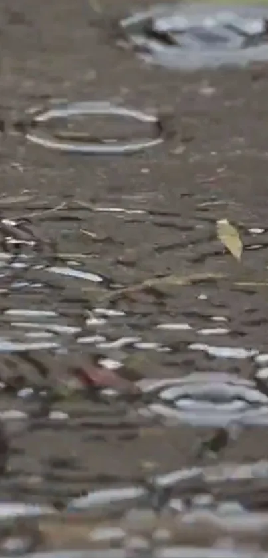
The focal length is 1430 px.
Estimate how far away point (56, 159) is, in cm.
91.6
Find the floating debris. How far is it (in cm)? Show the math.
Location: (229, 237)
Opposite edges: (219, 219), (240, 259)
Apparent size = sqrt((240 - 219)^2 + (259 - 219)^2) = 45 px
Real size ≈ 2.5 cm
Depth = focal length * real size / apparent size = 1430 * 2.5 / 45 = 79.4 cm
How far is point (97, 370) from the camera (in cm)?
68.8
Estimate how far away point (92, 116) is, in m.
1.01
